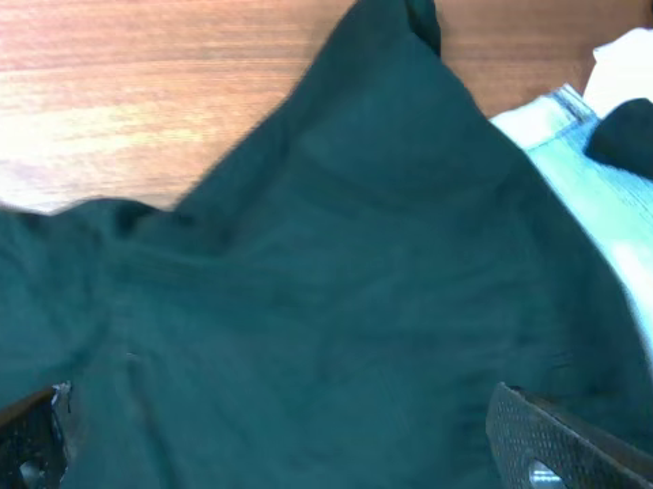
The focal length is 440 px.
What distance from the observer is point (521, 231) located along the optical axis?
1.069 feet

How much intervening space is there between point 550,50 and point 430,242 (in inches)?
8.36

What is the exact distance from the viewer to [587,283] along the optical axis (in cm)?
30.9

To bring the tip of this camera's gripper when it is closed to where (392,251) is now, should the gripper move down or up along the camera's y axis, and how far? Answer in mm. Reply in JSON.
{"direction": "up", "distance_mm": 29}

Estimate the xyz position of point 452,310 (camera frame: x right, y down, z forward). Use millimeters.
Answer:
(84, 44, 306)

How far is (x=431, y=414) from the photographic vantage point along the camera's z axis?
0.29m

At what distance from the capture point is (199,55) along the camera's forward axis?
356 millimetres

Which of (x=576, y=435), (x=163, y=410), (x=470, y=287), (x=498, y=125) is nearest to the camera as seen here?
(x=576, y=435)

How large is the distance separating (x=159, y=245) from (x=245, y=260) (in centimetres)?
5.9

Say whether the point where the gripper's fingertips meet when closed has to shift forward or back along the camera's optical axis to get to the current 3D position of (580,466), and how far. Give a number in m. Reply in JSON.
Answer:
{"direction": "back", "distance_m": 0.023}

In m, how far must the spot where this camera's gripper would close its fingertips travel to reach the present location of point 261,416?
0.20

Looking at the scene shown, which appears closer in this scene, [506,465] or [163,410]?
[506,465]

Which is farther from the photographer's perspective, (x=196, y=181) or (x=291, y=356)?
(x=196, y=181)

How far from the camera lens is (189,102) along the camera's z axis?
0.34m

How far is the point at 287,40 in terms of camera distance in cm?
36.8

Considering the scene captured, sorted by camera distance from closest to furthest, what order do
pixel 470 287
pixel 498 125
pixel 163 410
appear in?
pixel 163 410, pixel 470 287, pixel 498 125

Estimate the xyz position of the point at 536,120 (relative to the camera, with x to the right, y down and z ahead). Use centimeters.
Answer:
(16.2, -9.7, 35.6)

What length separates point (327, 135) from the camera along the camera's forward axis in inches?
12.55

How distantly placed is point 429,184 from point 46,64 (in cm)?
32.3

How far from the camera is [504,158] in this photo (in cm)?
33.8

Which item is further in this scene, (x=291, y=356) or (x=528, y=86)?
(x=528, y=86)

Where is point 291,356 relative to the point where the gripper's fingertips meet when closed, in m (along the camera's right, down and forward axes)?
(-0.014, 0.039, 0.193)

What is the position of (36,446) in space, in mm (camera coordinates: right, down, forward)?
(-53, 37, 76)

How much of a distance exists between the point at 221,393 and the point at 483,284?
190 mm

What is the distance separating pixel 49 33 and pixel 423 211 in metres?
0.34

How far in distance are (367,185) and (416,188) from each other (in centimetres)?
3.6

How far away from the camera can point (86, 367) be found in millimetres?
274
